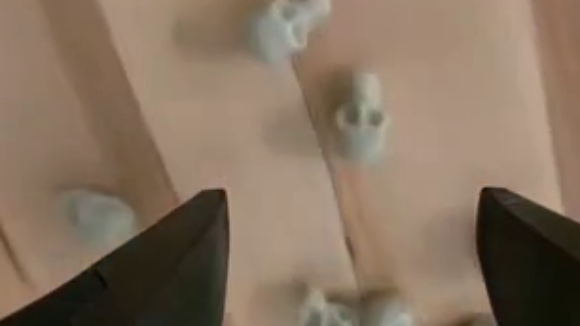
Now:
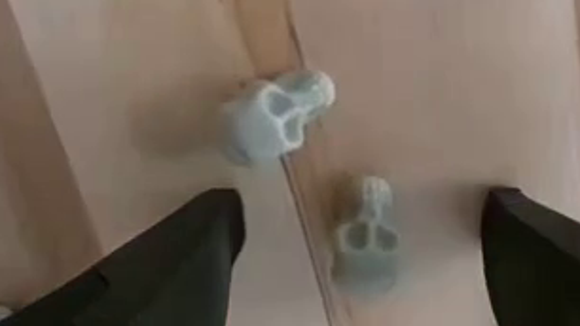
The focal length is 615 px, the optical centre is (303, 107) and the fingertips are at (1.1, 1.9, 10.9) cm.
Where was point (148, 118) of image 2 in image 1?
[186, 30]
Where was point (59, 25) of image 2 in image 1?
out of view
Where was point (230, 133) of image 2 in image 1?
[251, 39]
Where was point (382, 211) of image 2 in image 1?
[373, 98]
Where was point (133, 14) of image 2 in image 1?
out of view
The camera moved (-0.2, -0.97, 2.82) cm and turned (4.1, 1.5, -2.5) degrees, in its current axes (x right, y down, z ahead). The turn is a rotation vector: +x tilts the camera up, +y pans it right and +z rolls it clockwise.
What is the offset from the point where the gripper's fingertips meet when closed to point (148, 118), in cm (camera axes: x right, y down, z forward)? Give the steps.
Match in image 1: (186, 30)
Lens distortion: small
Corrected for the turn = (186, 30) rotated by (-4.1, -1.5, 2.5) degrees = (173, 69)
Disparity in y = 69 - 118 = -49 px
Pixels from centre = 69 - 107 = -38 px
Depth = (focal length * move down - pixels from centre * move ahead) / disparity = (615 * (-0.97) - (-38) * 2.82) / (-49) = (-596.55 - (-107.16)) / (-49) = -489.39 / (-49) = 10.0 cm
Right of the camera = (x - centre x) * depth / focal length = (148 - 303) * 10.0 / 615 = -2.5 cm
Down from the camera = (y - centre y) * depth / focal length = (118 - 107) * 10.0 / 615 = 0.2 cm
Offset = (right, down, depth) - fingertips = (-2.5, 0.2, 10.0) - (1.1, 1.9, 10.9) = (-3.6, -1.7, -0.9) cm
Is that point where the fingertips would close? no
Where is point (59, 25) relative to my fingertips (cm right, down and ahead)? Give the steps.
Match in image 1: out of view, so can't triangulate
Depth by eye ≈ 9.5 cm
Right of the camera = (x - centre x) * depth / focal length = (59 - 303) * 9.5 / 615 = -3.8 cm
Down from the camera = (y - centre y) * depth / focal length = (25 - 107) * 9.5 / 615 = -1.3 cm
Offset = (right, down, depth) - fingertips = (-3.8, -1.3, 9.5) - (1.1, 1.9, 10.9) = (-4.9, -3.2, -1.4) cm
Is that point where the fingertips would close? no
